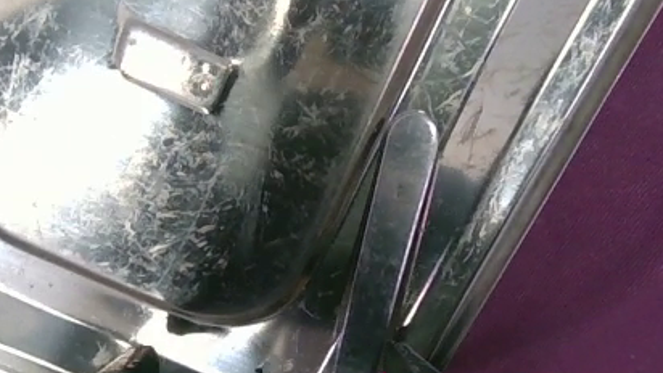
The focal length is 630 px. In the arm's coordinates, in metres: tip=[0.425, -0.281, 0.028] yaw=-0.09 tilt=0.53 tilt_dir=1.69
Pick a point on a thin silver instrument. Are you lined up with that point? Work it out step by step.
Thin silver instrument: at (401, 193)
Spot straight below the gripper: (276, 337)
Gap right in the picture ≈ 0.028 m
Gap up in the picture ≈ 0.038 m
Picture right, in the arm's axes = (cos(yaw), sin(yaw)) = (cos(-0.09), sin(-0.09)) = (0.996, -0.090)
Picture up, in the arm's axes = (-sin(yaw), cos(yaw)) = (0.090, 0.996)
Move = gap right × picture right + gap up × picture up = 0.028 × (0.996, -0.090) + 0.038 × (0.090, 0.996) = (0.031, 0.035) m
Target = tip + move = (0.425, -0.281) + (0.031, 0.035) = (0.456, -0.246) m
Length of the move = √(0.031² + 0.035²) = 0.047 m
Lined up (within 0.02 m)? 0.047 ≥ 0.02, so no
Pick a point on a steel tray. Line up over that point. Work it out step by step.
Steel tray: at (94, 89)
Spot straight below the gripper: (276, 337)
Gap right in the picture ≈ -0.041 m
Gap up in the picture ≈ 0.060 m
Picture right, in the arm's axes = (cos(yaw), sin(yaw)) = (cos(-0.09), sin(-0.09)) = (0.996, -0.090)
Picture up, in the arm's axes = (-sin(yaw), cos(yaw)) = (0.090, 0.996)
Move = gap right × picture right + gap up × picture up = -0.041 × (0.996, -0.090) + 0.060 × (0.090, 0.996) = (-0.035, 0.063) m
Target = tip + move = (0.425, -0.281) + (-0.035, 0.063) = (0.390, -0.218) m
Length of the move = √((-0.035)² + 0.063²) = 0.072 m
Lined up before the move (within 0.02 m)? 0.072 ≥ 0.02, so no
